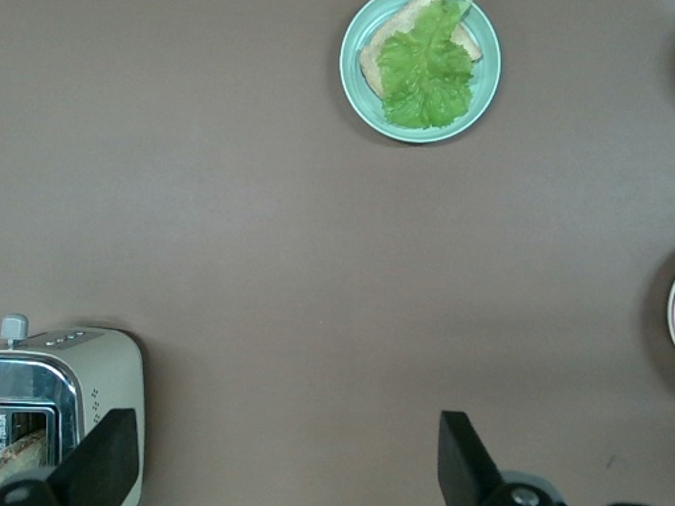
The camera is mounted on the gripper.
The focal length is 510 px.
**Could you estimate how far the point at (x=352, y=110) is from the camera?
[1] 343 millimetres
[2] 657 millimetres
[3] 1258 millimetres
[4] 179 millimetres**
[2] 657 millimetres

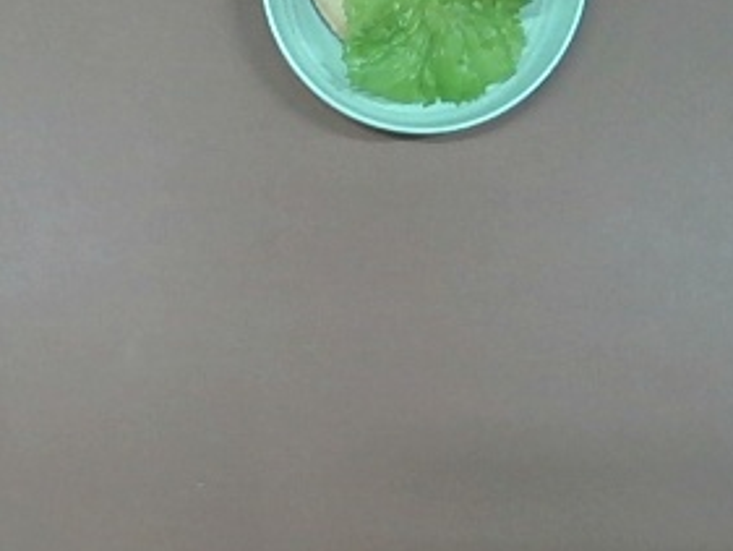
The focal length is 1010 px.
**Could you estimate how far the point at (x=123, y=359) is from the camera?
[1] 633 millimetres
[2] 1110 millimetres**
[1] 633 millimetres

